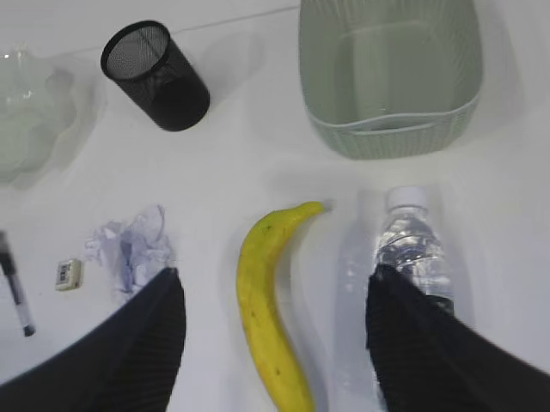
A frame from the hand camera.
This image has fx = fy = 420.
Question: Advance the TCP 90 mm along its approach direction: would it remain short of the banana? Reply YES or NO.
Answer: YES

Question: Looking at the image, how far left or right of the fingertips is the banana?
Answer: right: 5 mm

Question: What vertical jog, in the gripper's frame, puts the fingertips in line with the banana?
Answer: down: 197 mm

